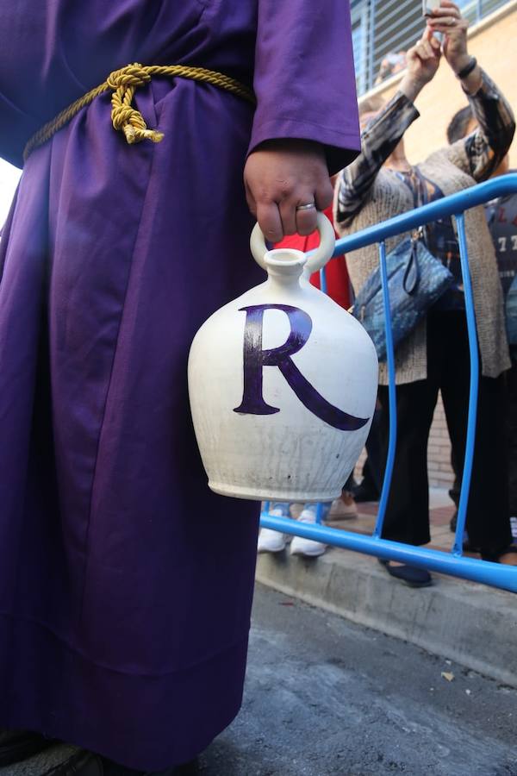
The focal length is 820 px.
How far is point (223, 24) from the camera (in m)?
1.158
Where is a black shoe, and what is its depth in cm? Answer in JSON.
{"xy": [408, 574], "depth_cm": 179.9}
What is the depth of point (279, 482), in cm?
106.0
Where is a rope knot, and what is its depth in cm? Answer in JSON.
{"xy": [125, 106], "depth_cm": 112.5}
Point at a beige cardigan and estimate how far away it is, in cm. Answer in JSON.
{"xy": [479, 259], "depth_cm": 190.1}
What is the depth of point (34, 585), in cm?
117.8
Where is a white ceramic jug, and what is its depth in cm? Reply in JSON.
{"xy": [282, 384], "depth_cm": 103.5}
